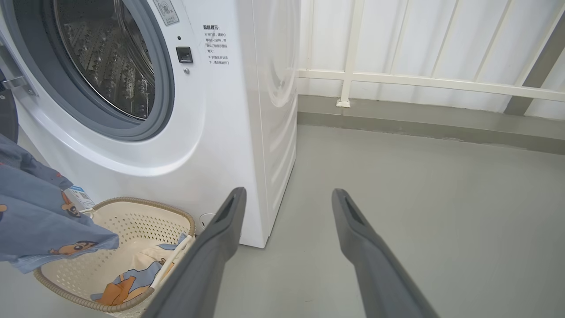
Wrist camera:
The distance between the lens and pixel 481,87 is 945 mm.
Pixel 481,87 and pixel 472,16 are 306 mm apart.
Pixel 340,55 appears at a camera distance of 1025 mm.
